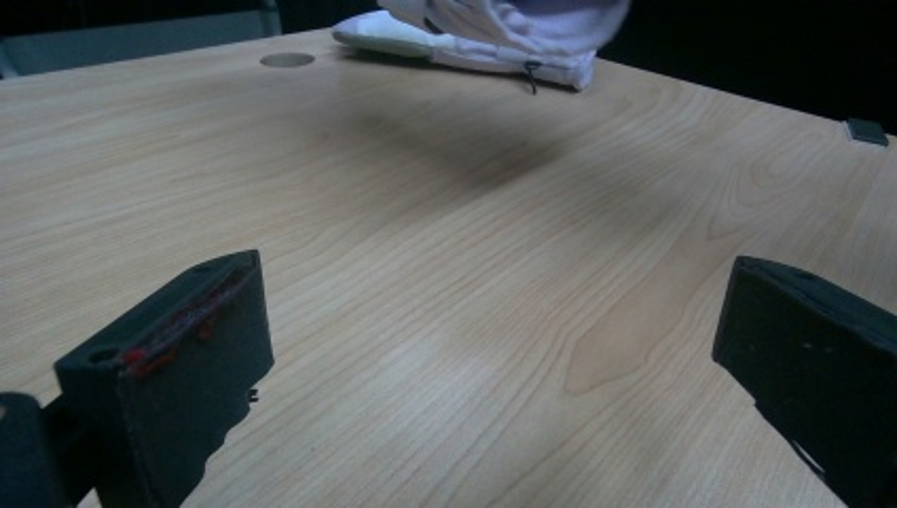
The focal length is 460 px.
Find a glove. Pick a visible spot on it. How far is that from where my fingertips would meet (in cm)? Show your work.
Where the fingertips would meet: at (487, 284), depth ≈ 11.4 cm
Glove: at (375, 32), depth ≈ 41.1 cm
Ahead = object depth − fingertip depth = 41.1 − 11.4 = 29.7 cm
Right of the fingertips ≈ -7.5 cm
Down from the fingertips ≈ -20.7 cm
Distance = √(ahead² + right² + down²) = √(29.7² + (-7.5)² + (-20.7)²) = 37.0 cm
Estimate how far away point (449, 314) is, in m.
0.18
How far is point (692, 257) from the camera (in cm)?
21.5
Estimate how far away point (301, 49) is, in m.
0.46
